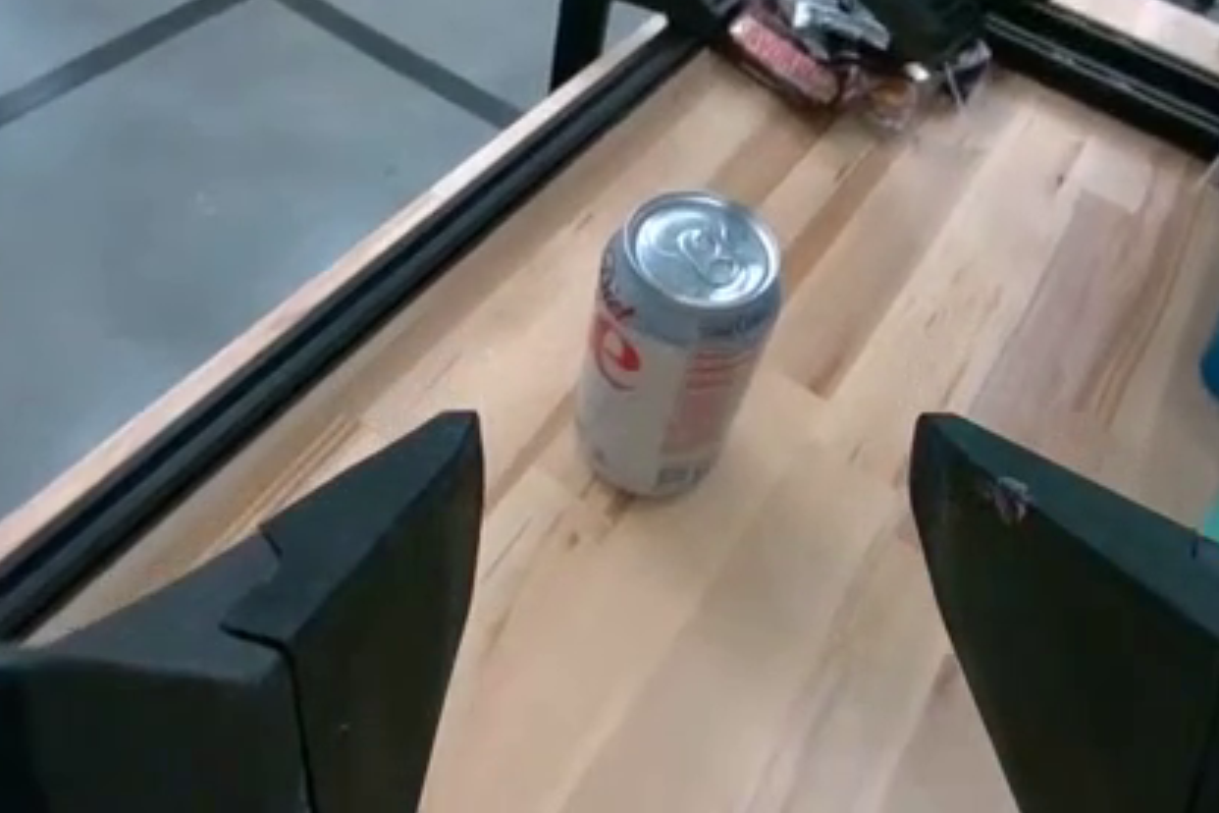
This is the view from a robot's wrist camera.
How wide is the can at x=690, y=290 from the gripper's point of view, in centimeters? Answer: 6.1
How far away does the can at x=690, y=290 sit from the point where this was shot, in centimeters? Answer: 31.6
